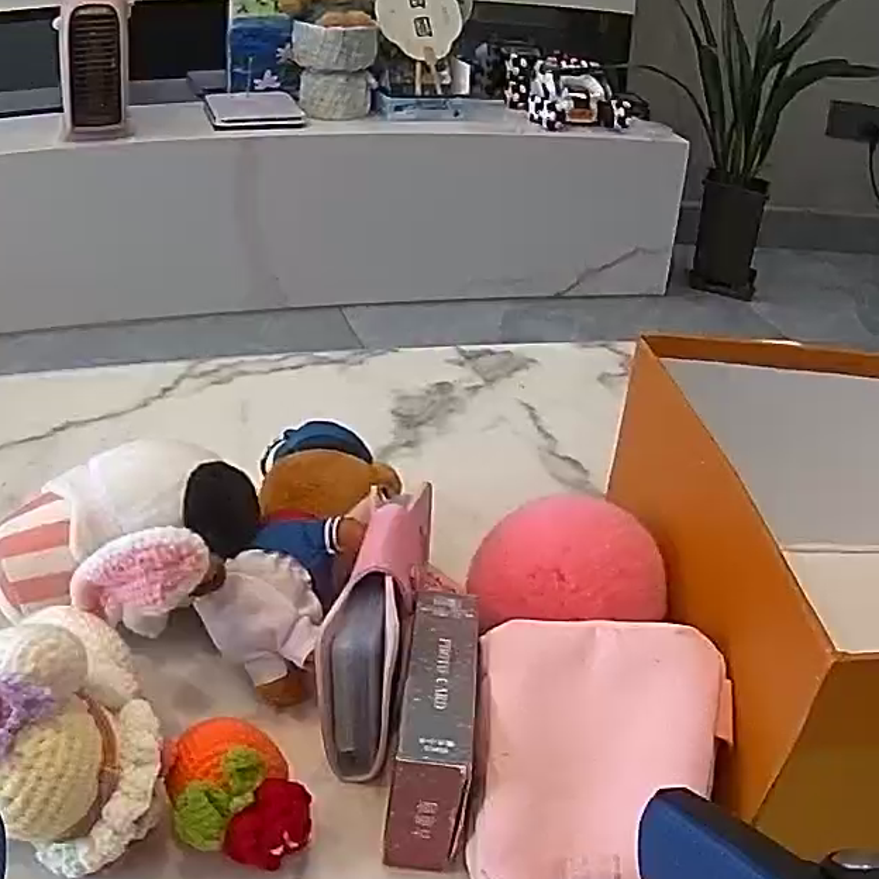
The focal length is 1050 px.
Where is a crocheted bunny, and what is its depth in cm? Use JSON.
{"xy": [37, 724], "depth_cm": 31.4}
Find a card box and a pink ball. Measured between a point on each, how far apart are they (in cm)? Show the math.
Card box: at (433, 724), depth ≈ 33.4 cm
Pink ball: at (569, 558), depth ≈ 38.7 cm
Offset in the image plane ≈ 7.8 cm
Depth offset = 38.7 − 33.4 = 5.3 cm
Straight-line distance = √(offset in the image plane² + depth offset²) = √(7.8² + 5.3²) = 9.4 cm
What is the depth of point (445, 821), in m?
0.335
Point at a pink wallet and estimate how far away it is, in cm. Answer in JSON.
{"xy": [368, 654], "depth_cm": 35.1}
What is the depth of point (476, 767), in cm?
34.3
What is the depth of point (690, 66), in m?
1.828
